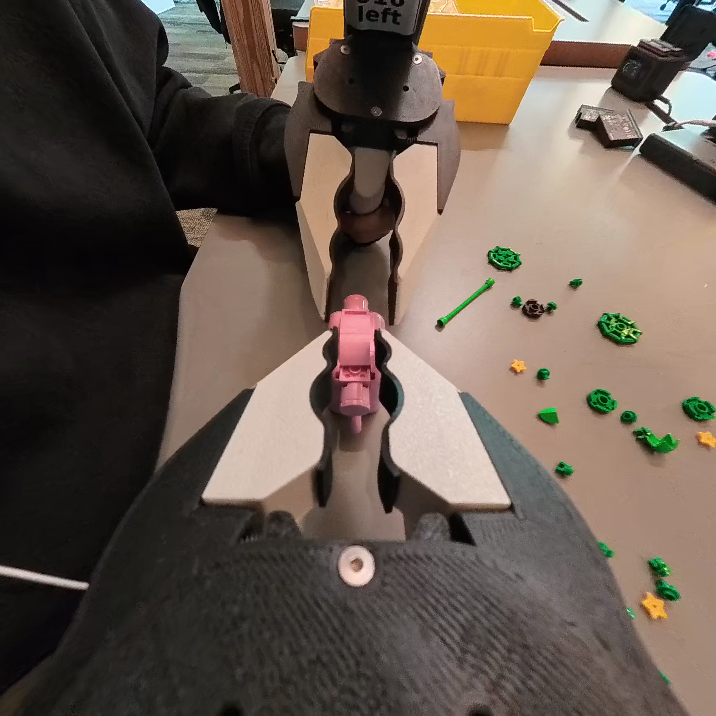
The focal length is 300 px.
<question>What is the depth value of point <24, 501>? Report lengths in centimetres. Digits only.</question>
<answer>12.0</answer>
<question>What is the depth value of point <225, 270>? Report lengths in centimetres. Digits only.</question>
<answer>26.0</answer>
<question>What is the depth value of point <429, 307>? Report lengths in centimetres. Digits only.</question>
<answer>24.4</answer>
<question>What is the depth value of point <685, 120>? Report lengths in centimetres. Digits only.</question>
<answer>44.3</answer>
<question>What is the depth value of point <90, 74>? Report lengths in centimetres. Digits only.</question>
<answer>17.3</answer>
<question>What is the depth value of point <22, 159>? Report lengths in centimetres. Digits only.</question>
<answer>14.6</answer>
